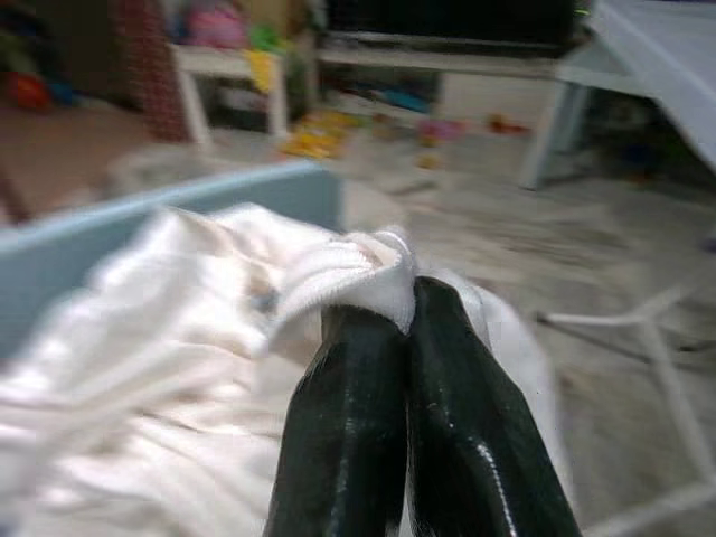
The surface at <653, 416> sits 92 cm from the camera.
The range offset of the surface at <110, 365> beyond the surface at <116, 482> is 4 cm.
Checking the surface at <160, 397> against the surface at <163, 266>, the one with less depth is the surface at <160, 397>.
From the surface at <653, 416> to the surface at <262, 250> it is 97 cm.
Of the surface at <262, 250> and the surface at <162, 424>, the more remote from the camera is the surface at <262, 250>.
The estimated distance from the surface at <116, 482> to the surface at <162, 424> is 3 cm.
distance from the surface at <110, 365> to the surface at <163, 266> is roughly 6 cm
